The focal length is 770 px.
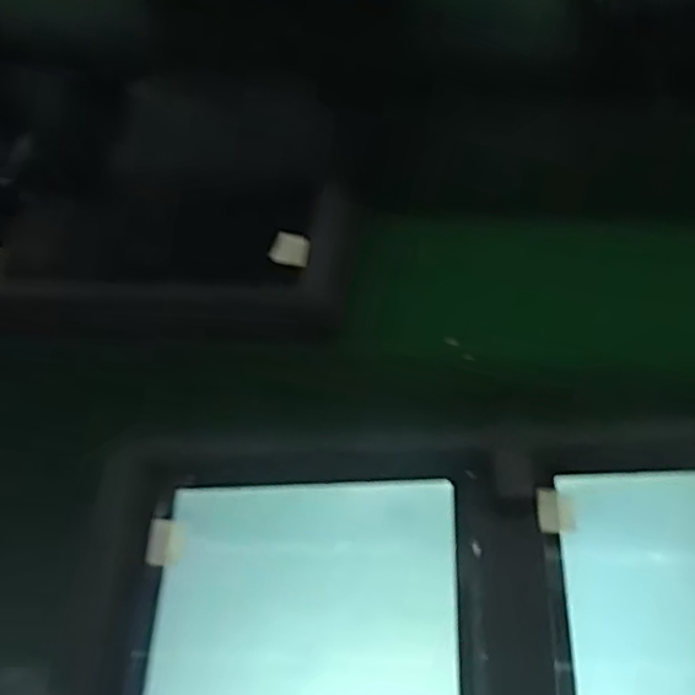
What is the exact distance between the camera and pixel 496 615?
37.6 centimetres

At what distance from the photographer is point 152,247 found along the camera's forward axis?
545 millimetres

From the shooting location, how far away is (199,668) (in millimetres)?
376

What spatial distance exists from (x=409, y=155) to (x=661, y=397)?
0.331m

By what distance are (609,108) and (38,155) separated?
48.6cm

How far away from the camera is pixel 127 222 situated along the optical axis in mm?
556

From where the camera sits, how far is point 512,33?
0.731 metres

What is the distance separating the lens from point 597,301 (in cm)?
55.8

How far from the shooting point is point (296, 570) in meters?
0.402

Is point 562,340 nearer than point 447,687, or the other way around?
point 447,687

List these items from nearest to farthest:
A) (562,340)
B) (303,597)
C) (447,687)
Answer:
(447,687) → (303,597) → (562,340)

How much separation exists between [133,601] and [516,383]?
31.6 cm

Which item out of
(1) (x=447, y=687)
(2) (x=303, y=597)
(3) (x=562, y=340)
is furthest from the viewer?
(3) (x=562, y=340)

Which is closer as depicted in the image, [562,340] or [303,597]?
[303,597]

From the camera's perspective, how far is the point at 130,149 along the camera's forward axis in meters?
0.617

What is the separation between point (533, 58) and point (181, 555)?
55.7 cm

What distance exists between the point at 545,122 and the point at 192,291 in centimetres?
39.2

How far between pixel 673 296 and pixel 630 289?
3.2cm

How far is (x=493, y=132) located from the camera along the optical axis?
0.737 meters

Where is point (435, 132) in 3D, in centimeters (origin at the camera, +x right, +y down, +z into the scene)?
(8.8, -19.4, 73.3)

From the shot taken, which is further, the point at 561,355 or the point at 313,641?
the point at 561,355

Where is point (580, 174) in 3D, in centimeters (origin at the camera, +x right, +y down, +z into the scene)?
(22.7, -16.3, 73.3)

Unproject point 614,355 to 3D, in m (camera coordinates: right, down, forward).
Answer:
(0.202, 0.007, 0.553)
